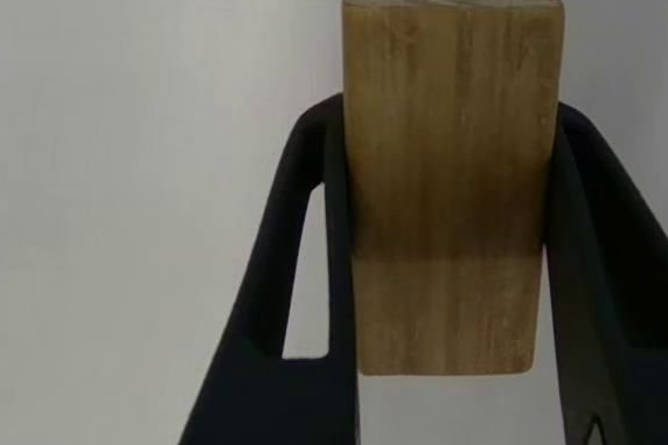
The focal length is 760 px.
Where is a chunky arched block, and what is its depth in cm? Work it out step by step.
Pixel: (449, 167)
Opposite edges: (348, 171), (548, 171)
Span in the image = 548 - 348 = 200 px
True span ≈ 2.8 cm
Distance from the camera = focal length * true span / span in the image = 760 * 2.8 / 200 = 10.6 cm
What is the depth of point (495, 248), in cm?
11.2
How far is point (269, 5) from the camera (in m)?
0.176
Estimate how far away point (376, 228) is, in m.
0.111
